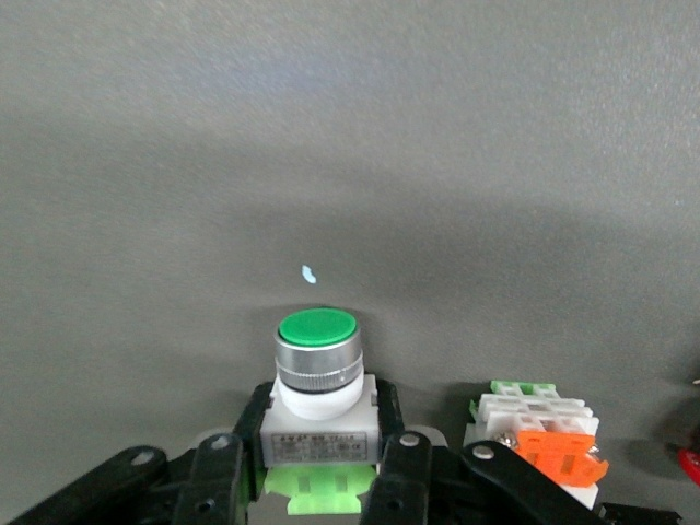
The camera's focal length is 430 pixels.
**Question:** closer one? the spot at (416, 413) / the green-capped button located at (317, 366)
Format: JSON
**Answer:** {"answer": "green-capped button located at (317, 366)"}

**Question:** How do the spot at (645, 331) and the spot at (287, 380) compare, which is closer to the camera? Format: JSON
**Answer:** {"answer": "spot at (287, 380)"}

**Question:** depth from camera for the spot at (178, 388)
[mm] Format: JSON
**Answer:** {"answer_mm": 159}

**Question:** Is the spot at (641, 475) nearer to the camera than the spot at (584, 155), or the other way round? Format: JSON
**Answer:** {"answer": "spot at (584, 155)"}

